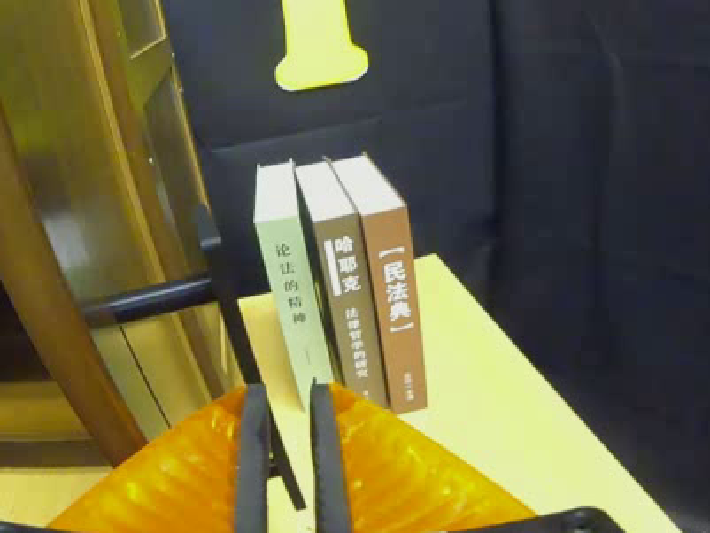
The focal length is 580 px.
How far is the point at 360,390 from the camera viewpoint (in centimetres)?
62.8

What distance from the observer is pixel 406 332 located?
1.884 feet

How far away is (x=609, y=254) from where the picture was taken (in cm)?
102.0

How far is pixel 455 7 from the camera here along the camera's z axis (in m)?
0.970

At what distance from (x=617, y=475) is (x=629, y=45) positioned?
0.721m

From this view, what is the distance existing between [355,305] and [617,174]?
0.638m

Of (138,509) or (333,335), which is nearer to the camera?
(138,509)

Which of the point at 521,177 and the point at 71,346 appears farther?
the point at 521,177

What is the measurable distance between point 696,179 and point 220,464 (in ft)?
2.974

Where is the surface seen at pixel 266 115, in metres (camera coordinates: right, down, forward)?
(-0.154, -0.298, 0.953)

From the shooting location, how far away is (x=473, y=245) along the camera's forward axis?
1.277m

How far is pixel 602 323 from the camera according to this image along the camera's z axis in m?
1.097

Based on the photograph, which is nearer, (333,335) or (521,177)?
(333,335)

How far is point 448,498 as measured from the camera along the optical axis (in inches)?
3.76

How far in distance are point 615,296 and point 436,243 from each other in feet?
1.357

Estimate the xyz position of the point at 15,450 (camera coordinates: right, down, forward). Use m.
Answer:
(-0.398, 0.288, 0.586)

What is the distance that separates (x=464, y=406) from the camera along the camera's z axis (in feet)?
2.065

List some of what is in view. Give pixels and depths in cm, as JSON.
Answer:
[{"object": "table", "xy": [517, 390], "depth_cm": 63.2}]
